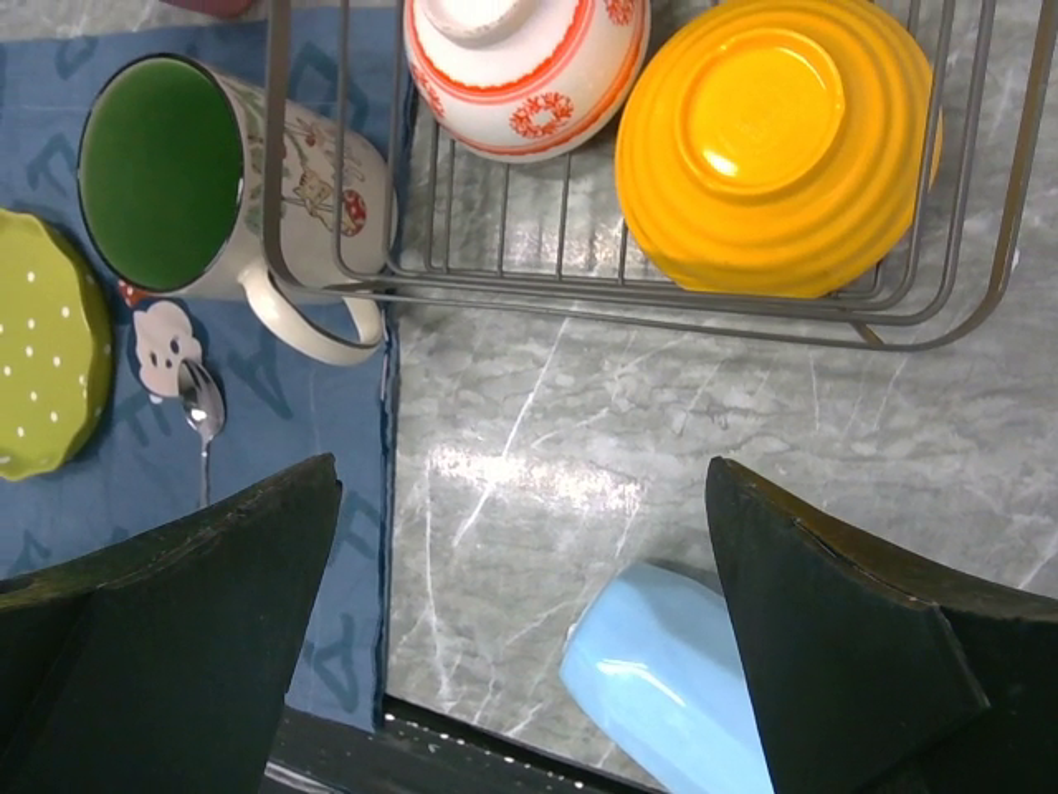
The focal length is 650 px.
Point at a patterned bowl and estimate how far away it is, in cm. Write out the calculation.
Position in the image: (523, 78)
Endpoints: (414, 81), (633, 81)
Size in the image = 633 - 414 = 219 px
Actual size ≈ 9.6 cm
Distance from the camera = focal length × actual size / size in the image = 650 × 9.6 / 219 = 28.5 cm
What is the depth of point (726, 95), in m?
0.23
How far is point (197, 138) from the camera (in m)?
0.30
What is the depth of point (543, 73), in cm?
26.0
